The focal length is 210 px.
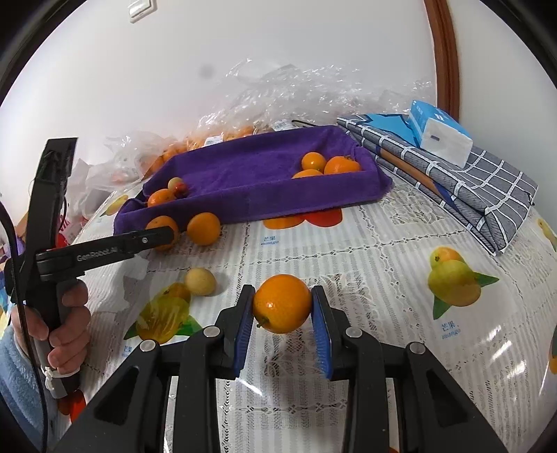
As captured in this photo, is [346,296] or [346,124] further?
[346,124]

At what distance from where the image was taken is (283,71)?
40.7 centimetres

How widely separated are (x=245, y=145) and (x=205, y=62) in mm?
296

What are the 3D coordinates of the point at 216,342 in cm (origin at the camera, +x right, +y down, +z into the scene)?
(-2.5, 4.0, 7.1)

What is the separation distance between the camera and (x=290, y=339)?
0.416 ft

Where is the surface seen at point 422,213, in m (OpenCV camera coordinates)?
(0.153, -0.026, 0.198)

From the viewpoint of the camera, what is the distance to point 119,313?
0.511ft

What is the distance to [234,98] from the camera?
438mm

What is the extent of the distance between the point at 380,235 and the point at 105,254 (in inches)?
8.89

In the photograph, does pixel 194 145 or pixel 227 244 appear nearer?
pixel 227 244

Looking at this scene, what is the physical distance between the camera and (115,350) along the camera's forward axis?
125mm

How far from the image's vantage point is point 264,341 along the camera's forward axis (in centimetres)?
12.9

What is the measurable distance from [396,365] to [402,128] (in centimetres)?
39.9

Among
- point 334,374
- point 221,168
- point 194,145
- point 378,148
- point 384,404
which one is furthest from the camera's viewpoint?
point 194,145

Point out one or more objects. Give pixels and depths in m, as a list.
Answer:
- tablecloth (383, 279): 0.150 m
- small orange (281, 304): 0.100 m

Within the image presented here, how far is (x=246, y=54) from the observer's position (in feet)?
1.239

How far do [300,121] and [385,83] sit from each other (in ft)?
0.943

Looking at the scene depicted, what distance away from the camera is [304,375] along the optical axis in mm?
107
